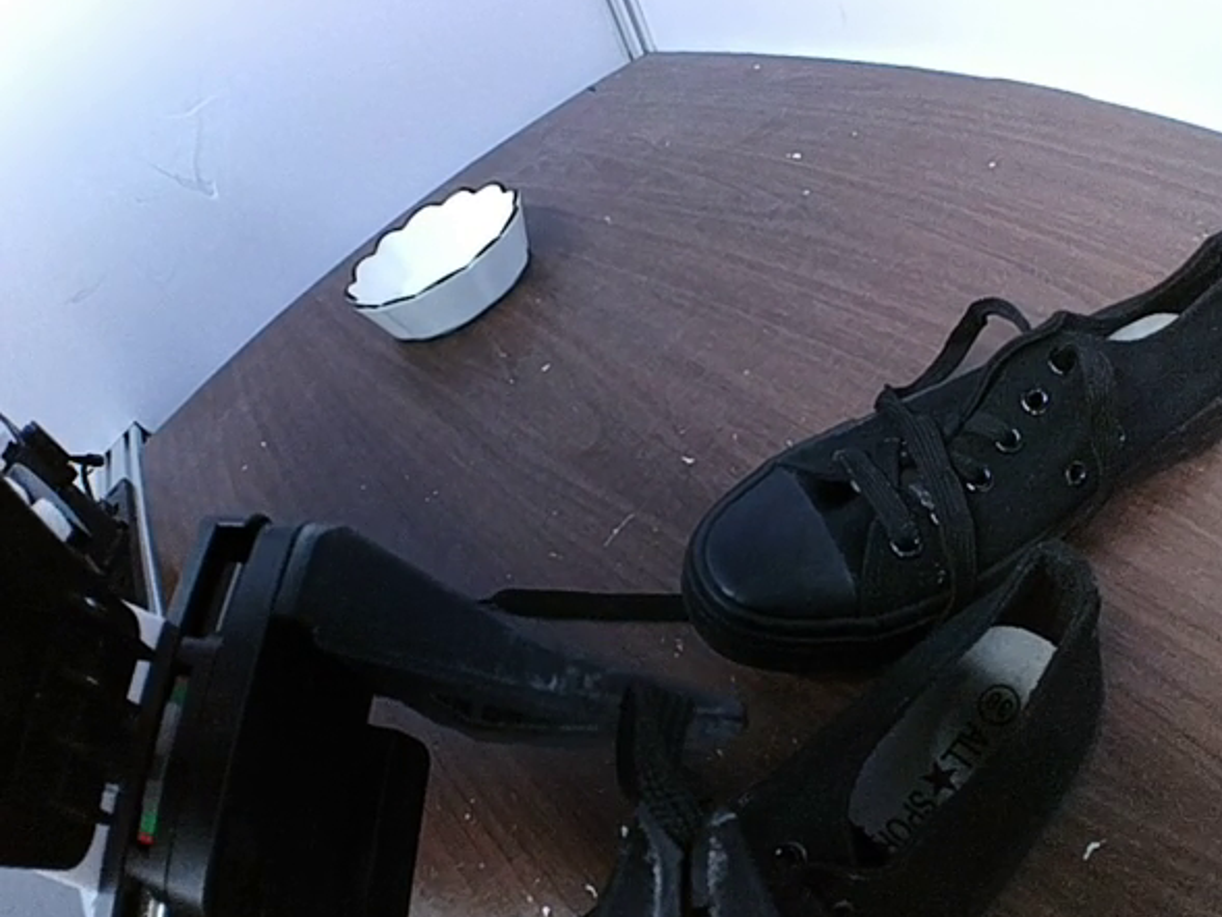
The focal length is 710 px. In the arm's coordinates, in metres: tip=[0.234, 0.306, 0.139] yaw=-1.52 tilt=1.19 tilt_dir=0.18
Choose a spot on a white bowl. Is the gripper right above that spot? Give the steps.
White bowl: pixel (422, 308)
Spot straight below the gripper: (816, 907)
Error right in the image ≈ -0.197 m
Error up in the image ≈ 0.338 m
Image right, in the arm's axes = (cos(yaw), sin(yaw)) = (cos(-1.52), sin(-1.52)) = (0.051, -0.999)
Image up, in the arm's axes = (-sin(yaw), cos(yaw)) = (0.999, 0.051)
Move = error right * image right + error up * image up = -0.197 * (0.051, -0.999) + 0.338 * (0.999, 0.051) = (0.328, 0.214) m
Goal = tip + move = (0.234, 0.306) + (0.328, 0.214) = (0.562, 0.520) m
Distance to move = sqrt(0.328^2 + 0.214^2) = 0.392 m
Lined up (within 0.02 m)? 0.392 >= 0.02, so no
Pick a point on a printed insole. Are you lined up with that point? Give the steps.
Printed insole: pixel (965, 712)
Spot straight below the gripper: (816, 907)
Error right in the image ≈ 0.053 m
Error up in the image ≈ 0.048 m
Image right, in the arm's axes = (cos(yaw), sin(yaw)) = (cos(-1.52), sin(-1.52)) = (0.051, -0.999)
Image up, in the arm's axes = (-sin(yaw), cos(yaw)) = (0.999, 0.051)
Move = error right * image right + error up * image up = 0.053 * (0.051, -0.999) + 0.048 * (0.999, 0.051) = (0.051, -0.050) m
Goal = tip + move = (0.234, 0.306) + (0.051, -0.050) = (0.285, 0.256) m
Distance to move = sqrt(0.051^2 + (-0.050)^2) = 0.071 m
Lined up (within 0.02 m)? 0.071 >= 0.02, so no
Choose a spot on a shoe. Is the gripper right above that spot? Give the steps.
Shoe: pixel (886, 519)
Spot straight below the gripper: (816, 907)
Error right in the image ≈ 0.040 m
Error up in the image ≈ 0.104 m
Image right, in the arm's axes = (cos(yaw), sin(yaw)) = (cos(-1.52), sin(-1.52)) = (0.051, -0.999)
Image up, in the arm's axes = (-sin(yaw), cos(yaw)) = (0.999, 0.051)
Move = error right * image right + error up * image up = 0.040 * (0.051, -0.999) + 0.104 * (0.999, 0.051) = (0.106, -0.035) m
Goal = tip + move = (0.234, 0.306) + (0.106, -0.035) = (0.340, 0.271) m
Distance to move = sqrt(0.106^2 + (-0.035)^2) = 0.112 m
Lined up (within 0.02 m)? 0.112 >= 0.02, so no
